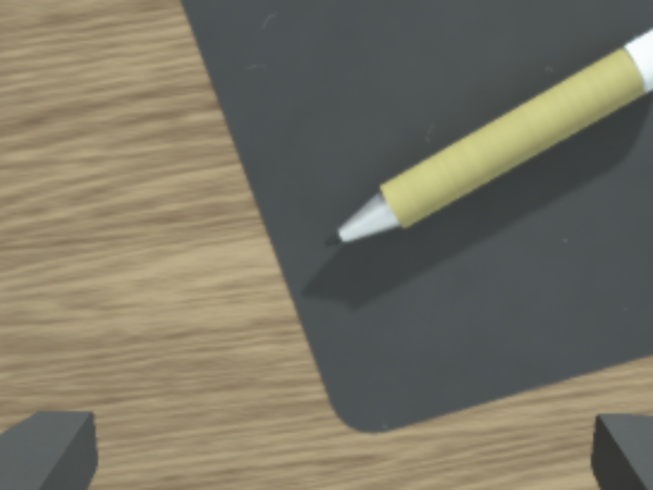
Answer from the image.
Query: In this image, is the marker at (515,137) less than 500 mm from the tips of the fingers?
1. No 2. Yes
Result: 2
